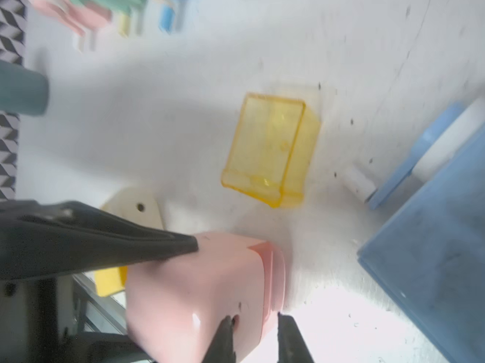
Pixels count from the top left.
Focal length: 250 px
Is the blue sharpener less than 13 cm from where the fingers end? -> Yes
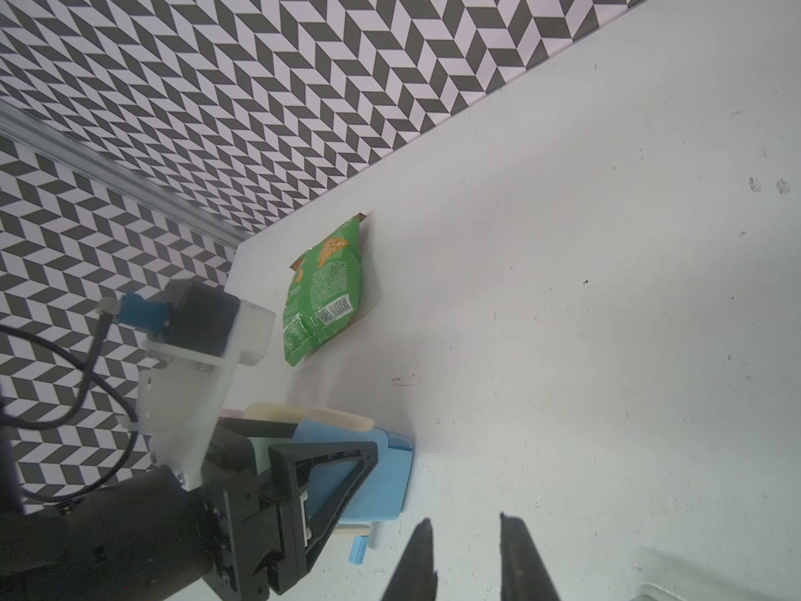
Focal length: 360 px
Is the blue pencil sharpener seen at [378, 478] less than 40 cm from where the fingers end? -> Yes
